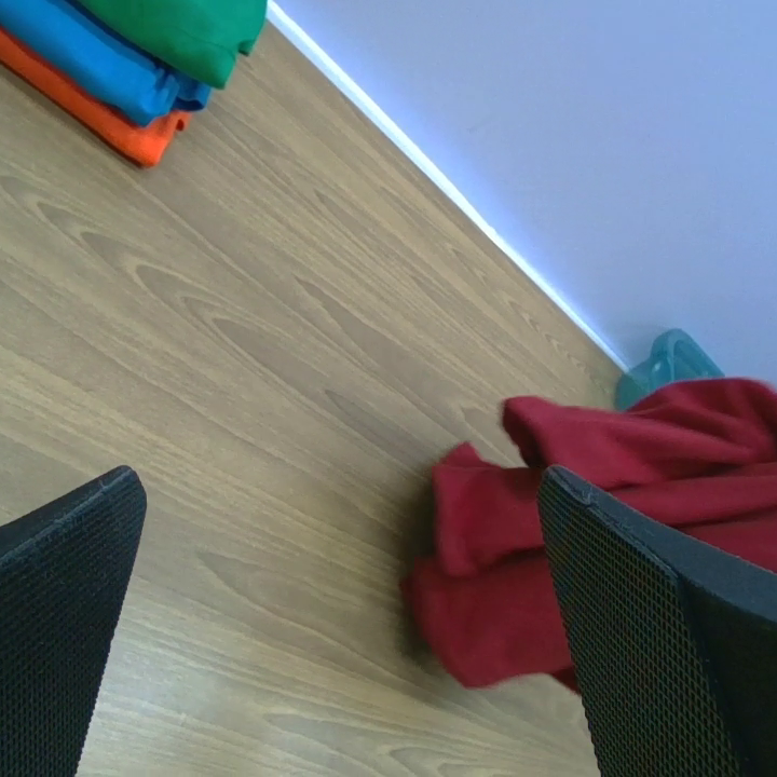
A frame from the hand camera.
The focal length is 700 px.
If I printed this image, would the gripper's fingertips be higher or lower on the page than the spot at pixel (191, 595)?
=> In the image, the gripper's fingertips appear higher than the spot at pixel (191, 595).
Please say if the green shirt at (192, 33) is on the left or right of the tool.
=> Left, as far as I can tell.
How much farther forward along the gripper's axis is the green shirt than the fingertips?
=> I'd say 32.2 cm.
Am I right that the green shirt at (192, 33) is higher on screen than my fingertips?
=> Yes.
